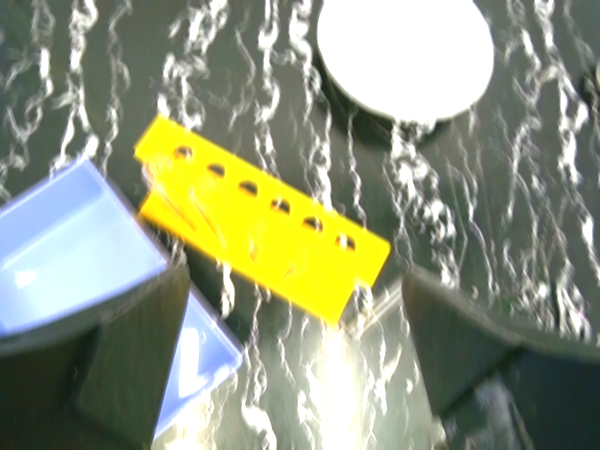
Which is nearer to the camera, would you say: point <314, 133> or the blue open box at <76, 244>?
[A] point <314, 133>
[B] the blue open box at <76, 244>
B
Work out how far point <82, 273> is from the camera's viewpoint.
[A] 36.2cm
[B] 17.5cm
A
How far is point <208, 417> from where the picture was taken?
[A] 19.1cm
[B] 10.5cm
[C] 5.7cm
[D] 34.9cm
D
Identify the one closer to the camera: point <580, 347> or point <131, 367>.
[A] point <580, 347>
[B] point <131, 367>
A
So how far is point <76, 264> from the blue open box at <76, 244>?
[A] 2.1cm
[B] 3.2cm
A
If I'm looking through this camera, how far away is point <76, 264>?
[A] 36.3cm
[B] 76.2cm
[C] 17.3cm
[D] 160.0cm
A
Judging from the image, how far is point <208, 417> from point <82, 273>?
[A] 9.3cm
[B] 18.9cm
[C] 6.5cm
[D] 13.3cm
B
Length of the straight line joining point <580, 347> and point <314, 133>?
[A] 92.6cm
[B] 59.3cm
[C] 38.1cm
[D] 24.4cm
C
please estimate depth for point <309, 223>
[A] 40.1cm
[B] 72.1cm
A
